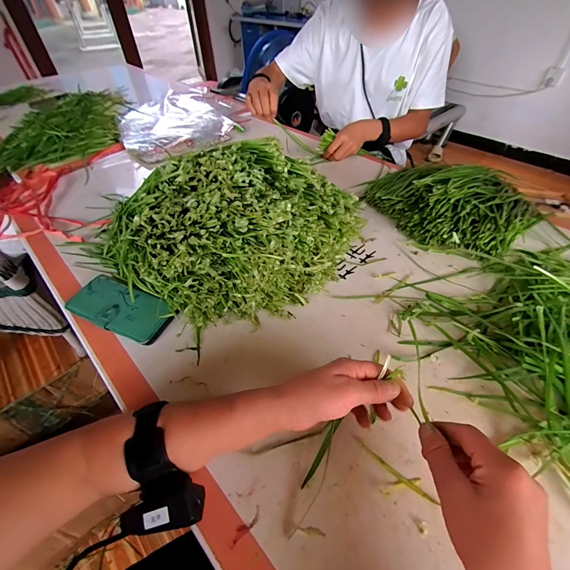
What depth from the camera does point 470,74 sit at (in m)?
2.095

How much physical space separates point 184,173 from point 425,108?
0.772m

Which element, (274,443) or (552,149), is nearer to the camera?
(274,443)

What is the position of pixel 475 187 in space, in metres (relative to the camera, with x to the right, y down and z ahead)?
(0.336, -0.173, 0.533)

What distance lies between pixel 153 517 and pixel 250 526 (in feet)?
0.291

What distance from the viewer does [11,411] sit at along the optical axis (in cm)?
79.4

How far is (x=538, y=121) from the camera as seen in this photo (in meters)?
2.027

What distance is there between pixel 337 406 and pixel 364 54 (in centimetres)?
89.1

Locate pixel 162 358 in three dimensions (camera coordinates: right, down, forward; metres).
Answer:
(-0.166, 0.100, 0.411)

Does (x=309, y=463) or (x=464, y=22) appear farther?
(x=464, y=22)

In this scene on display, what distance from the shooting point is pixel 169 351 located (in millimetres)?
418

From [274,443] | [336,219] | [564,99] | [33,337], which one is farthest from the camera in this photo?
[564,99]

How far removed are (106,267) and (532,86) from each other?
2689 mm

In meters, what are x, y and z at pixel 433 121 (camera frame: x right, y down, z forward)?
(1.122, -1.235, 2.276)

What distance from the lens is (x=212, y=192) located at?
1.335ft

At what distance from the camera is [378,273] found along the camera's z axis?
0.504 meters

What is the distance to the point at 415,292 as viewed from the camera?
0.471m

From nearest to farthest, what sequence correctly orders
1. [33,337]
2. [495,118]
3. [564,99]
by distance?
[33,337] < [564,99] < [495,118]

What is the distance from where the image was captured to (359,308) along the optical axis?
456 millimetres

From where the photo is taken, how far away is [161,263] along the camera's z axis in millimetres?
394

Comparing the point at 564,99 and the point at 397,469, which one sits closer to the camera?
the point at 397,469

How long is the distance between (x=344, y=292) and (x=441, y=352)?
0.517 ft

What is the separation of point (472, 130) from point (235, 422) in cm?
280.7
